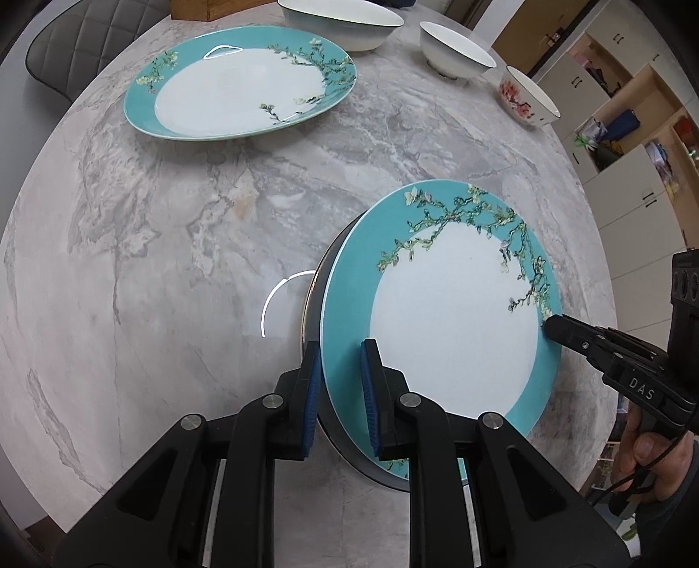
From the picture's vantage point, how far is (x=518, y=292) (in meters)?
0.17

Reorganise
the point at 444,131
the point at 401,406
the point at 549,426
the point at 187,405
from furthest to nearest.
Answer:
the point at 444,131 > the point at 549,426 > the point at 187,405 > the point at 401,406

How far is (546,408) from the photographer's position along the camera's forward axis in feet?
0.57

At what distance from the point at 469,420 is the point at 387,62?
0.38 meters

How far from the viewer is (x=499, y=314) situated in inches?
6.26

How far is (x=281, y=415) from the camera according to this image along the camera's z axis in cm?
7.2

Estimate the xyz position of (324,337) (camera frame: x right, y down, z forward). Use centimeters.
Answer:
(-0.7, 2.5, 11.8)

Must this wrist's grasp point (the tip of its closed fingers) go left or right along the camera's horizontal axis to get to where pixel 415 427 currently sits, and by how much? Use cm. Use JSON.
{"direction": "right", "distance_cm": 2.2}

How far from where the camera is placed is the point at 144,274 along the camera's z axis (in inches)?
5.33

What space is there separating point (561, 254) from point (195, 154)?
37.1 centimetres

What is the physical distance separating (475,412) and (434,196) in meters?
0.14

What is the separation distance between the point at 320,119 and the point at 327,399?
0.684 feet

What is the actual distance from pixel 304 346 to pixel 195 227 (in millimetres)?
100

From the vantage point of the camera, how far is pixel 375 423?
0.243ft

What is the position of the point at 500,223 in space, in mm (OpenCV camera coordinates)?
(116, -42, 170)

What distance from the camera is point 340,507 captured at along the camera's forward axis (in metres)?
0.12

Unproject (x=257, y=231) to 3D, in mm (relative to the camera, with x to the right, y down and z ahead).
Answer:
(-51, -30, 160)

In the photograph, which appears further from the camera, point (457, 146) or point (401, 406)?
point (457, 146)

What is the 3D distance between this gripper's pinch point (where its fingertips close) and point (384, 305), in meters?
0.03

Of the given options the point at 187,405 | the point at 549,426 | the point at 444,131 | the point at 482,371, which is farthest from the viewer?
the point at 444,131

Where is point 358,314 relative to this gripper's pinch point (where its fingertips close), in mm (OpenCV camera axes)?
(9, -18, 0)

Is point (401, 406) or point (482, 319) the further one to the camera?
point (482, 319)

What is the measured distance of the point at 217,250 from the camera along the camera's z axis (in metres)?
0.15

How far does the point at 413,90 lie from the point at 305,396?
31.9 cm

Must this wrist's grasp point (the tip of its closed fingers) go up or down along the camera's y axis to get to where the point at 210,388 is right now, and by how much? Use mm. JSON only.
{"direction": "down", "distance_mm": 25}

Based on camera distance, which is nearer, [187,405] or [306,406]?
[306,406]

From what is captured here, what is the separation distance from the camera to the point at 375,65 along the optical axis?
9.83 inches
